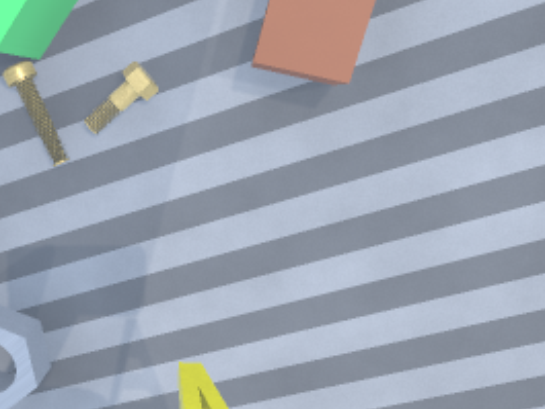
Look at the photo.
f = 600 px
- Camera-to-pixel (488,401) range? Tell me briefly.
- 26.3 centimeters.
- What is the depth value of the bolt at (122,97)? Tell me briefly.
- Around 22.2 centimeters.
- If I'm looking through this camera, how far away is pixel (11,387)? Answer in a sentence.
- The depth is 22.9 centimeters.
- How far away from the viewer does pixel (506,327) sit? Tell me briefly.
- Approximately 25.7 centimeters.
- Taking depth into account, what's the distance between pixel (11,387) and the bolt at (122,97)? Tell me briefly.
- Around 12.8 centimeters, point to point.
- What's the distance from my viewpoint to pixel (410,257)? Answer in a sentence.
- It's roughly 25.0 centimeters from the lens.
- Checking: how far is pixel (527,159) from my camera right now? Tell me briefly.
- 24.6 centimeters.
